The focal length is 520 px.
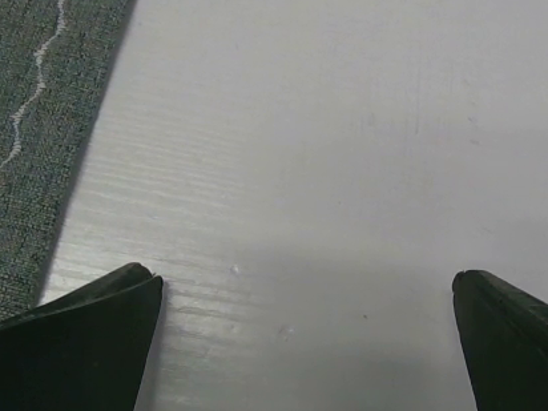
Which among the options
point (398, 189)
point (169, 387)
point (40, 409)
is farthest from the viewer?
point (398, 189)

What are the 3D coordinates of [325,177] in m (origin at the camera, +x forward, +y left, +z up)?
(0.169, -0.017, 0.009)

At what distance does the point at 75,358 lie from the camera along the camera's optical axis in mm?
102

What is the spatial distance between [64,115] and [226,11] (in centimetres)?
6.5

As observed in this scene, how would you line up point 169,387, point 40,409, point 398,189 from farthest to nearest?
point 398,189 → point 169,387 → point 40,409

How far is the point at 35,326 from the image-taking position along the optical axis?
0.097 metres

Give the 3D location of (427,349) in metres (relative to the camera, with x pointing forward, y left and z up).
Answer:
(0.154, -0.047, -0.043)

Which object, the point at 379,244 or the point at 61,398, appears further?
the point at 379,244

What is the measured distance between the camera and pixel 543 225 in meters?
0.167

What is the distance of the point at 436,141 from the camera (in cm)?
17.5

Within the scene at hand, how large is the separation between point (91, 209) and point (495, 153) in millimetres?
133

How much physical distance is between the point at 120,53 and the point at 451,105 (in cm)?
11.4

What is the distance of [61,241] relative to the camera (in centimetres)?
15.9

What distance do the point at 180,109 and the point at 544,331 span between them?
0.127m

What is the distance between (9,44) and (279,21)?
0.293 ft

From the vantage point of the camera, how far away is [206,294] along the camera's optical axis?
0.511 ft

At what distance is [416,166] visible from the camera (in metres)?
0.171

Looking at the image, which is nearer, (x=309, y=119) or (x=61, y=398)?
(x=61, y=398)

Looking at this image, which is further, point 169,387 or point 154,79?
point 154,79

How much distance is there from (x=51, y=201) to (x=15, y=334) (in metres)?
0.075

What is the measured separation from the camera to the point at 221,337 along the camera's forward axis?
0.152 m

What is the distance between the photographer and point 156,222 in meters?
0.162

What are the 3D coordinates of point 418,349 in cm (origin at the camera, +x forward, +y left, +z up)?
(15.4, -4.4, -4.3)
